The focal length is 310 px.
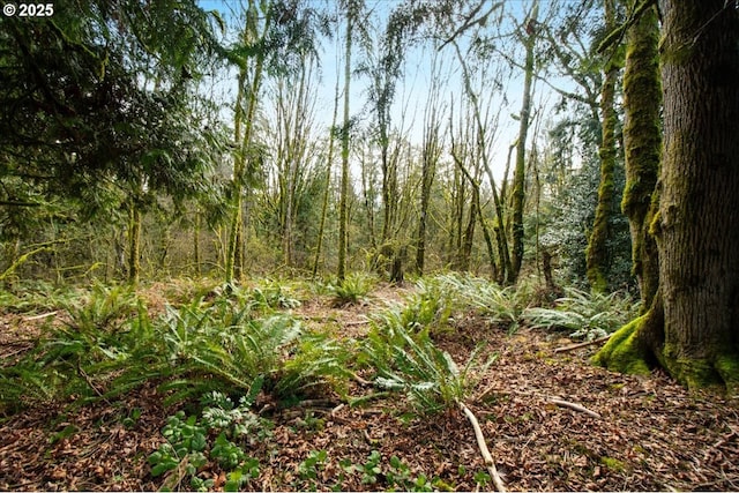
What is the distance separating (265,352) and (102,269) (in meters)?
10.8

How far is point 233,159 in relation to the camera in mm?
3523

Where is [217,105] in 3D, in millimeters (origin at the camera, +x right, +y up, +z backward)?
(-1544, 1432, -3107)

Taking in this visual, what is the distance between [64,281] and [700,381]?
10.8 meters

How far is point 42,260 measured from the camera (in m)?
8.44

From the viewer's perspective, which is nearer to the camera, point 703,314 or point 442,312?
point 703,314

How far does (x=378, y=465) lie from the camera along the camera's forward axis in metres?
1.54

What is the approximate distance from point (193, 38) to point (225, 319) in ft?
7.96

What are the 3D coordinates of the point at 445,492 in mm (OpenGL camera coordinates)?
(340, -1105, -1373)

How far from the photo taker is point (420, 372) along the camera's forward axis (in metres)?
2.08

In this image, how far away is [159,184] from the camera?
9.06 feet

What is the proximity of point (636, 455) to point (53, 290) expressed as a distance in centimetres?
789

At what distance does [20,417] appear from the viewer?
1859 mm

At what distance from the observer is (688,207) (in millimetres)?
1980

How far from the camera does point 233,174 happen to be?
13.5ft

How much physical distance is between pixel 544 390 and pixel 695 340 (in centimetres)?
100

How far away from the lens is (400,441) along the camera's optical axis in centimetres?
171

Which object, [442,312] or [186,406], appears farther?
[442,312]

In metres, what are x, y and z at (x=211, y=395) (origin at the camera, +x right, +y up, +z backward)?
(-1.02, -0.96, -1.98)

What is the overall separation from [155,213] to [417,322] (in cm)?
325

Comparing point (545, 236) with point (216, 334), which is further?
point (545, 236)

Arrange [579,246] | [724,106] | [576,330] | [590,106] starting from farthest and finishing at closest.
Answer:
[590,106] > [579,246] > [576,330] > [724,106]

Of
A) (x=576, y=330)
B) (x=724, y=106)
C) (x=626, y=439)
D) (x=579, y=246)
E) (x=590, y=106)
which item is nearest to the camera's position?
(x=626, y=439)
